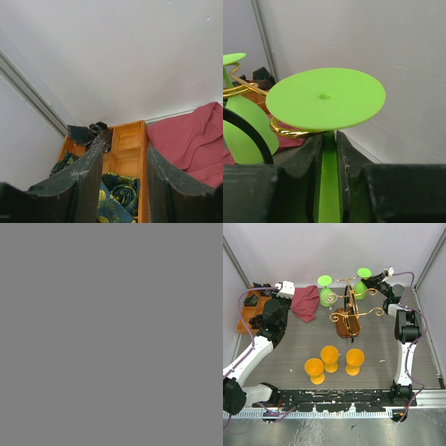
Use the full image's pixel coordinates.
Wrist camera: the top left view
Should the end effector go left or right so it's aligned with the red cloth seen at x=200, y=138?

Going by the photo, right.

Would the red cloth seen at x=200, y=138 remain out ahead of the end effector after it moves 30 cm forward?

no

